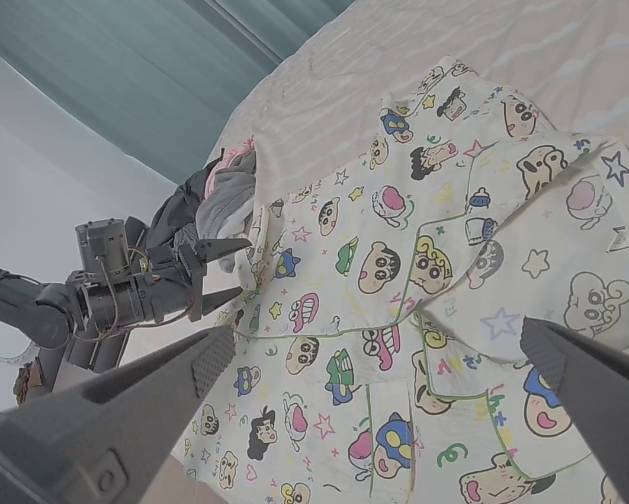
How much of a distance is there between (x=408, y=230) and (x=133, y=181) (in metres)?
2.777

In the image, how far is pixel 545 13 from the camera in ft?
0.764

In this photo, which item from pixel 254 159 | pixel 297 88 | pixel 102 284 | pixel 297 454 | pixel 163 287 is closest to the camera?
pixel 297 454

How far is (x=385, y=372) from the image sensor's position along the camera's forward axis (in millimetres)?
262

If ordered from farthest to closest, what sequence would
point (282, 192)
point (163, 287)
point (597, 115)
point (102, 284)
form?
point (282, 192) > point (163, 287) > point (102, 284) > point (597, 115)

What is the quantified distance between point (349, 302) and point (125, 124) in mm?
2544

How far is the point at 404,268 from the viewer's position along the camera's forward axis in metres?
0.286

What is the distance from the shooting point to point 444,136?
0.977 feet

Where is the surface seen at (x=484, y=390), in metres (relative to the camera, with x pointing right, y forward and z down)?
(0.103, 0.176, 0.094)

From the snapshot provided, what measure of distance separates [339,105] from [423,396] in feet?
1.753

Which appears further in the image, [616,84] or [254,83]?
[254,83]

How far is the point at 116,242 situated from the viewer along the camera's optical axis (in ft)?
1.119

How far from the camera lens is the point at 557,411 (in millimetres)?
129

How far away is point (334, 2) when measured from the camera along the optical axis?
3.810ft

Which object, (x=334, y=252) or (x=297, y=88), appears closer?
(x=334, y=252)

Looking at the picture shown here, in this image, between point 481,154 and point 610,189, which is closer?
point 610,189

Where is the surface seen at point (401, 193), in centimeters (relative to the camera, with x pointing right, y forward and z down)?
(9.5, 31.9, -6.2)

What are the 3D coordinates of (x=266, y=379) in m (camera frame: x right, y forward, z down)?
(-0.062, 0.385, 0.158)

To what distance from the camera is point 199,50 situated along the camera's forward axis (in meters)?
1.488

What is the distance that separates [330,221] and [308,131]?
29.5 centimetres

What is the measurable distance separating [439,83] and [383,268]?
0.260 metres

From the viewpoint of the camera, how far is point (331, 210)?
0.419 m

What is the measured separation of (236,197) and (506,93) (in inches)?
21.77
